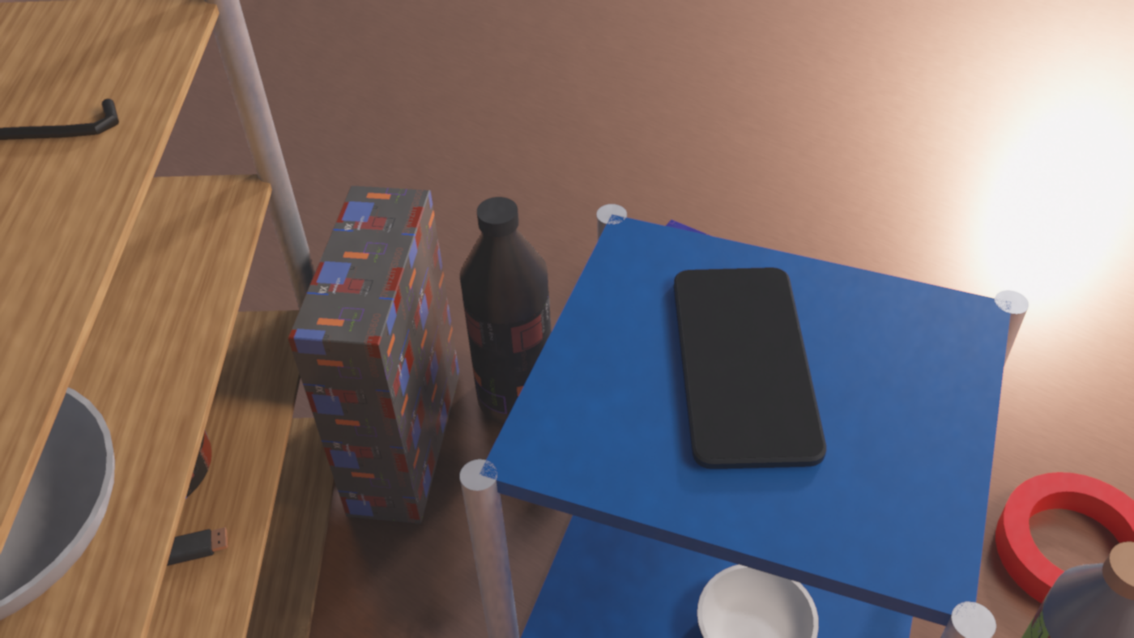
Looking at the spot at (0, 23) and the bottle at (504, 307), the camera sits closer to the spot at (0, 23).
The phone at (746, 371) is at a depth of 0.61 m.
In camera coordinates, the plug at (197, 545) has a depth of 0.66 m.
